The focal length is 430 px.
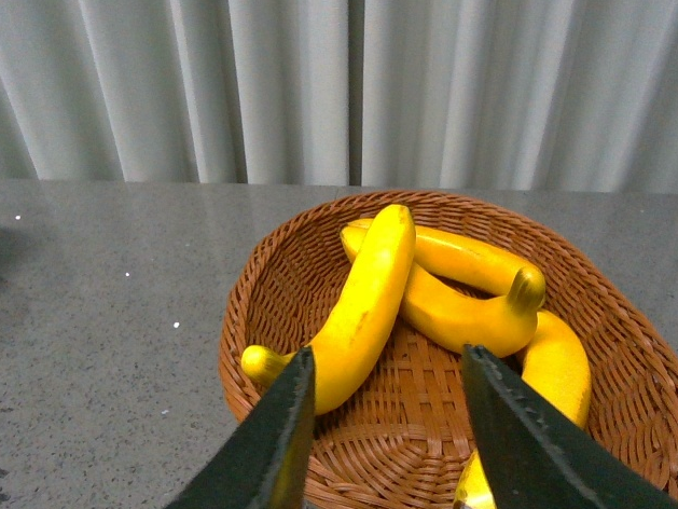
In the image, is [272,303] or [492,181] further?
[492,181]

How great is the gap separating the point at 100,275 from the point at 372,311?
30.0 centimetres

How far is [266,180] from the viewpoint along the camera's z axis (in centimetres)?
66.5

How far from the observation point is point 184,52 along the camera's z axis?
1.868 ft

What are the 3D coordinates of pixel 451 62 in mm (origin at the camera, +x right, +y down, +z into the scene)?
(150, -258, 575)

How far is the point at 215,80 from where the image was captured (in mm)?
608

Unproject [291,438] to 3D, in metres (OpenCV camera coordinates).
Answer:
(-0.008, 0.030, 0.068)

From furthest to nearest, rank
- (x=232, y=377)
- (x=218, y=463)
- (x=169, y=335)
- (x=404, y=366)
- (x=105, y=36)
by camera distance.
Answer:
(x=105, y=36) > (x=169, y=335) > (x=404, y=366) > (x=232, y=377) > (x=218, y=463)

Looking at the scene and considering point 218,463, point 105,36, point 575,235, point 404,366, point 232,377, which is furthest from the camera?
point 105,36

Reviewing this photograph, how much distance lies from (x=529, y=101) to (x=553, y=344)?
0.440 metres

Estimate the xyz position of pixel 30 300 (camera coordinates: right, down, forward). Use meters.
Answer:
(-0.285, 0.042, 0.392)

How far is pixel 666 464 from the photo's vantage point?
18.6 cm

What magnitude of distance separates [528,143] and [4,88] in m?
0.770

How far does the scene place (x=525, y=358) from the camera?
0.891 feet

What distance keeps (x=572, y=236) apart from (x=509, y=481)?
498 mm

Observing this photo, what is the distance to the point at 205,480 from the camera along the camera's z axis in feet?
0.193

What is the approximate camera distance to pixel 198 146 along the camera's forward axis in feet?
2.093

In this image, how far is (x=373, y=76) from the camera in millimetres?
582

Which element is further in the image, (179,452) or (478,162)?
(478,162)

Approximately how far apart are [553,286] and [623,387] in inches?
4.27

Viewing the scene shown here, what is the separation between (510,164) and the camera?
0.649 m

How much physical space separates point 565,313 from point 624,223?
0.299 metres
